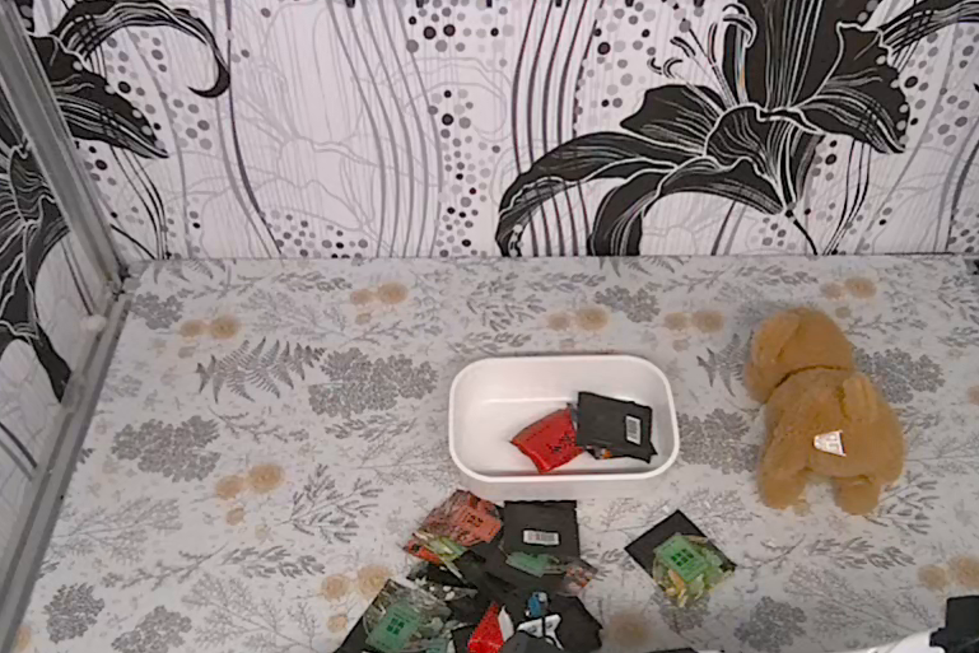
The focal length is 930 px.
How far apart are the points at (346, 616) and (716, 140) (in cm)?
69.6
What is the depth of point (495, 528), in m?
0.97
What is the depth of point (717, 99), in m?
1.09
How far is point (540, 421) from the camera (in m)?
1.05
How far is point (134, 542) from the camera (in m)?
0.98
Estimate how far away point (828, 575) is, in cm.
95.1
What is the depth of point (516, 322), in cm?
117.9
